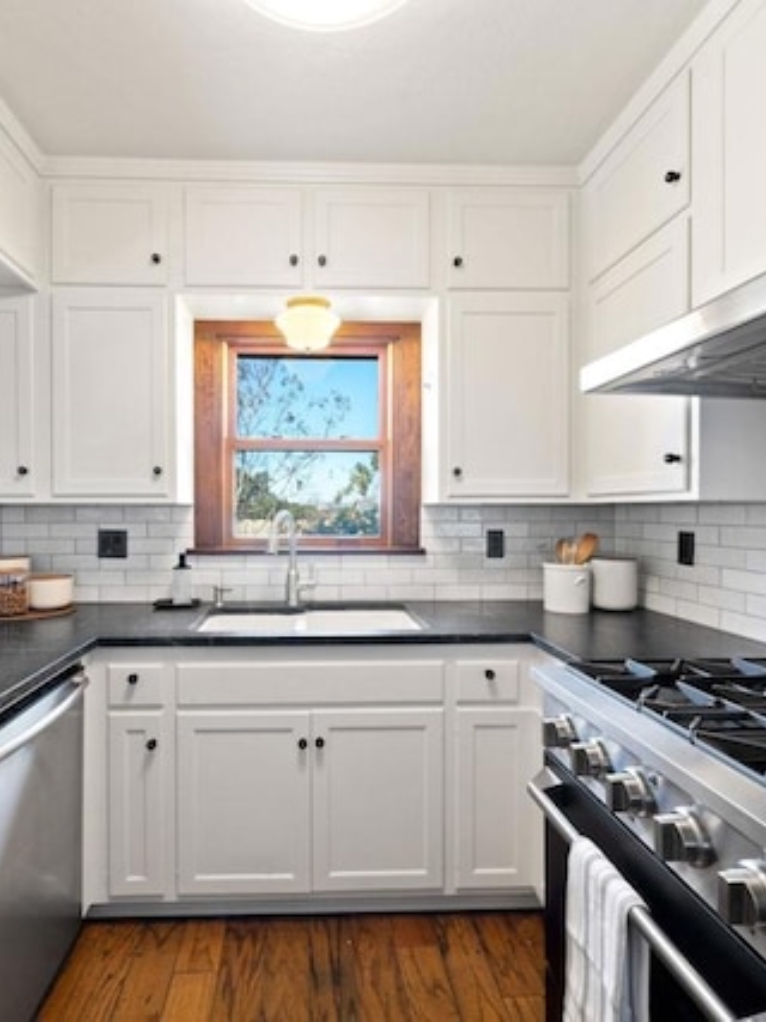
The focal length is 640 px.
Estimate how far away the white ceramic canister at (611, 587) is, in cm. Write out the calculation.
Endpoints: (614, 557), (614, 612)
True size ≈ 19.4 cm
Apparent size = 612 − 557 = 55 px
Depth = focal length × true size / apparent size = 640 × 19.4 / 55 = 225.7 cm
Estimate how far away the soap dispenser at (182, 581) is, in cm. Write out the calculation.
Endpoints: (180, 552), (183, 606)
True size ≈ 20.2 cm
Apparent size = √((183 − 180)² + (606 − 552)²) = 54 px
Depth = focal length × true size / apparent size = 640 × 20.2 / 54 = 239.4 cm
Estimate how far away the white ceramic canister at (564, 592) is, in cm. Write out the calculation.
Endpoints: (567, 563), (567, 615)
True size ≈ 17.9 cm
Apparent size = 615 − 563 = 52 px
Depth = focal length × true size / apparent size = 640 × 17.9 / 52 = 220.3 cm
